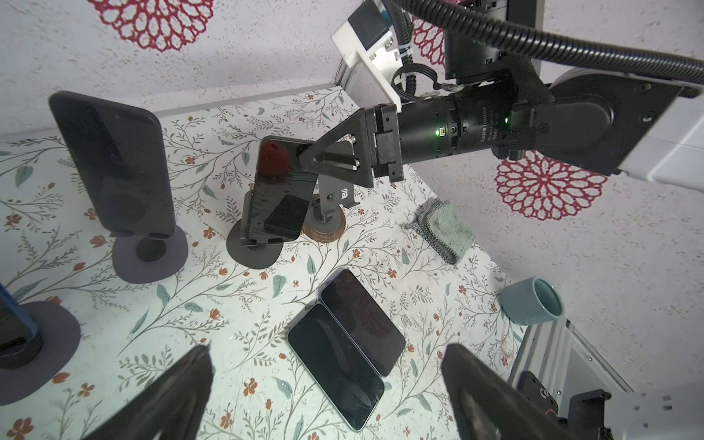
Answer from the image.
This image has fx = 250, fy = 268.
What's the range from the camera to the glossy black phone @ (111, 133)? By my estimate, the glossy black phone @ (111, 133) is 20.2 centimeters from the camera.
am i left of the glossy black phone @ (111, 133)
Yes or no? no
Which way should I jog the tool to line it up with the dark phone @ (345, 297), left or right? For alignment with the dark phone @ (345, 297), the direction of travel is right.
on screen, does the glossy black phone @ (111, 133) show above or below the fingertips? The glossy black phone @ (111, 133) appears above the fingertips in the shot.
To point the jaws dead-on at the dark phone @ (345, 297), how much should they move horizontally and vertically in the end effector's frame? The alignment correction needed for the dark phone @ (345, 297) in the tool frame is 1.6 centimeters right and 18.0 centimeters down.
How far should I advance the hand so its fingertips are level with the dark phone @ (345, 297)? The forward offset of the dark phone @ (345, 297) from the gripper's fingertips along the approach axis is 21.9 centimeters.
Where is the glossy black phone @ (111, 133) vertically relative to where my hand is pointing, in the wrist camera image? On the wrist cam picture, the glossy black phone @ (111, 133) is away from where the fingers aim, vertically, by 5.5 centimeters up.
